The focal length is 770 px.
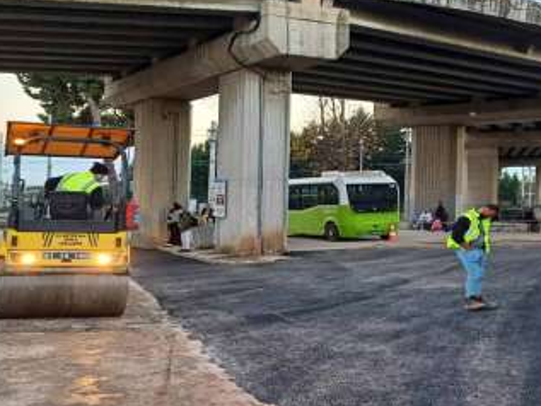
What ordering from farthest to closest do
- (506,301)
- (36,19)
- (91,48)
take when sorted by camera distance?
(91,48), (36,19), (506,301)

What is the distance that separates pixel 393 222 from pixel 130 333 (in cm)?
2108

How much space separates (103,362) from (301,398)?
2.45 meters

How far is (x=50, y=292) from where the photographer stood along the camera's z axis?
1036 centimetres

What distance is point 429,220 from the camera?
38841mm

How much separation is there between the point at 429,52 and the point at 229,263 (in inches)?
415

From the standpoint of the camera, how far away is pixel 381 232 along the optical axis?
97.9 feet

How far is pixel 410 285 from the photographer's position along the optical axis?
1429 cm

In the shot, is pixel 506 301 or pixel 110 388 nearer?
pixel 110 388

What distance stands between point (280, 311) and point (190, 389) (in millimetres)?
4726

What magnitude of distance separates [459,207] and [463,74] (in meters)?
13.1

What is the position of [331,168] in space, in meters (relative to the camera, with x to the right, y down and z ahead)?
(4.73, -2.69, 59.04)

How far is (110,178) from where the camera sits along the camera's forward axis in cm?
1097

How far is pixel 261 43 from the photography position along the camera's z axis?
760 inches

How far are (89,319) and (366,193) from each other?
20.0 meters

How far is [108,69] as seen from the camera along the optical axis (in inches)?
1077

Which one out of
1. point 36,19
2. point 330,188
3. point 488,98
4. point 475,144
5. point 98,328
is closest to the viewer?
point 98,328

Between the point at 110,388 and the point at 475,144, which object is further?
the point at 475,144

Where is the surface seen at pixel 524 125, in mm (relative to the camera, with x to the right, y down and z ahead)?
(16075, -4909, 48218)

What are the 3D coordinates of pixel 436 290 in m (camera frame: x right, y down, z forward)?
(2.89, 1.53, 13.39)

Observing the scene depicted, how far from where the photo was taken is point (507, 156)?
59674mm

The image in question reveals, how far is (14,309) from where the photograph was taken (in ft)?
34.4
